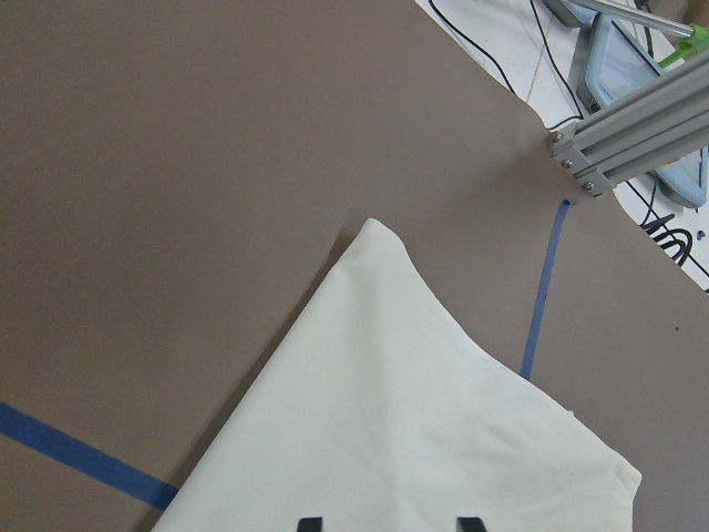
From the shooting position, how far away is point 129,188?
256 millimetres

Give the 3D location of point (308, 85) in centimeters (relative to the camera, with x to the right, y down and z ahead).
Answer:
(-3.1, -12.0, 33.8)

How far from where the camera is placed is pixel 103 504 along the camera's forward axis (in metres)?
0.212

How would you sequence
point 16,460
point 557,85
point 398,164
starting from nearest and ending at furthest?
point 16,460 → point 398,164 → point 557,85

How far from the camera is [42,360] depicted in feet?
0.707

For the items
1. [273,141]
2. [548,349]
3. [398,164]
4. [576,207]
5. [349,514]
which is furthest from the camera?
[576,207]

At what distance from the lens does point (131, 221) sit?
9.90 inches

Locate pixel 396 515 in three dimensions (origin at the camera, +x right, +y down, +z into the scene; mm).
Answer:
(22, 135, 282)

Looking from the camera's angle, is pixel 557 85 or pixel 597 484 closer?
pixel 597 484

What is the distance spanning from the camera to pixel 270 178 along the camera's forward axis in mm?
302

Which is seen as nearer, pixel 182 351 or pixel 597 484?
pixel 182 351

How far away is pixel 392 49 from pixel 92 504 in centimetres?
34.9

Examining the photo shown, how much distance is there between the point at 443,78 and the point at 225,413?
1.022ft

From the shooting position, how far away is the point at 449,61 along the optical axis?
0.429 metres

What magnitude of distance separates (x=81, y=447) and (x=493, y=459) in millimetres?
240

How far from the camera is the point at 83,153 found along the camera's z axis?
0.816 ft

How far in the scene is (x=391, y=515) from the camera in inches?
11.05

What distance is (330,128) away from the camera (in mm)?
338

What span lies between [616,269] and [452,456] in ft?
0.888

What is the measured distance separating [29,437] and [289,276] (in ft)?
0.464

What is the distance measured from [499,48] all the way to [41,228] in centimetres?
61.8

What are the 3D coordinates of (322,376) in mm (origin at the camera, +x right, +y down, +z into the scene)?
(-18, 59, 282)

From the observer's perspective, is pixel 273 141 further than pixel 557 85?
No
